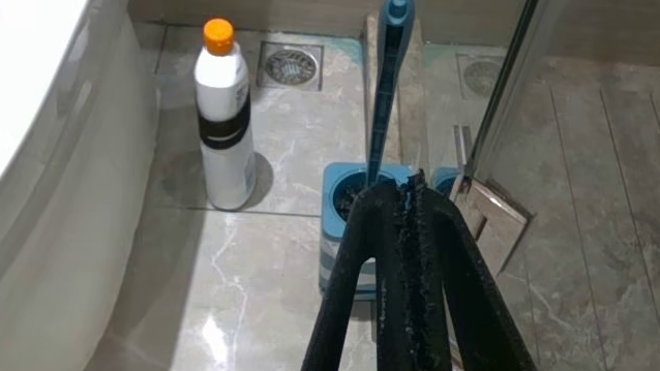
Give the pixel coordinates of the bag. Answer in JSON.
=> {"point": null}
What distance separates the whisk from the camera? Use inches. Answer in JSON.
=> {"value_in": null}
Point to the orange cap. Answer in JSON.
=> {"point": [220, 36]}
